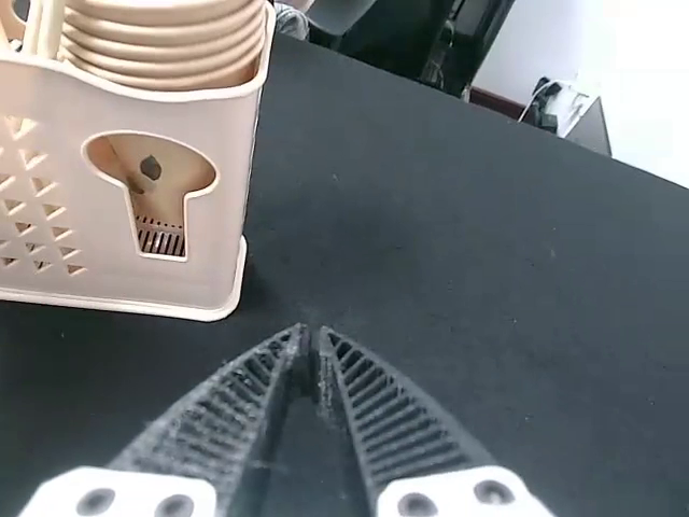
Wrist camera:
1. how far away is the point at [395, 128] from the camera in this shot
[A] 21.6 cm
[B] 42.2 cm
[B] 42.2 cm
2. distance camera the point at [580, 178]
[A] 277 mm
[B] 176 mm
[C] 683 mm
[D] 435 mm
[D] 435 mm
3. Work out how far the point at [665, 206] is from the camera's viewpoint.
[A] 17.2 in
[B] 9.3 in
[A] 17.2 in
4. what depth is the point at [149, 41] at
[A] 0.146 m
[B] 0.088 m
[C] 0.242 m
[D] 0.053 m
[A] 0.146 m
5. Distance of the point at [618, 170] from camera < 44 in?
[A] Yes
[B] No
[A] Yes
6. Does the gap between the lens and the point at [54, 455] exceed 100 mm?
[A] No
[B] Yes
[B] Yes
